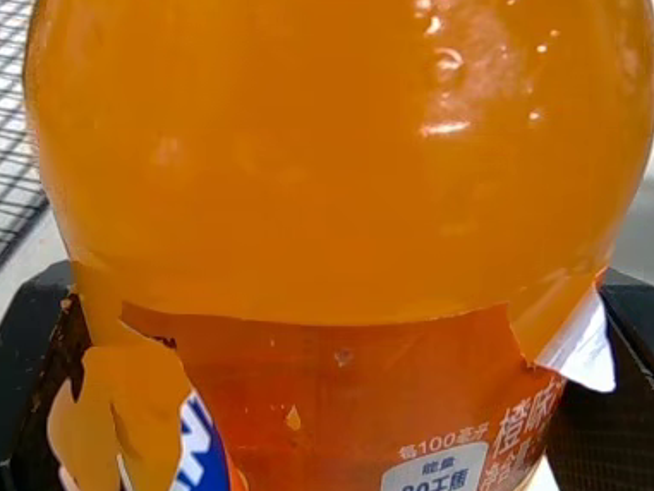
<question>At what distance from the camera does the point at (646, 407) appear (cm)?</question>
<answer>7.0cm</answer>
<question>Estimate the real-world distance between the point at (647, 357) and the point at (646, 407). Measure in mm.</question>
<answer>5mm</answer>
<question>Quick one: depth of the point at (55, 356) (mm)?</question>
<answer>69mm</answer>
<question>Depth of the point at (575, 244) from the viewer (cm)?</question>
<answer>6.3cm</answer>
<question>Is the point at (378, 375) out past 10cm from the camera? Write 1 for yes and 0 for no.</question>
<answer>0</answer>
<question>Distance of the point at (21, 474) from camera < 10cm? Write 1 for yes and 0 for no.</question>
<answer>1</answer>
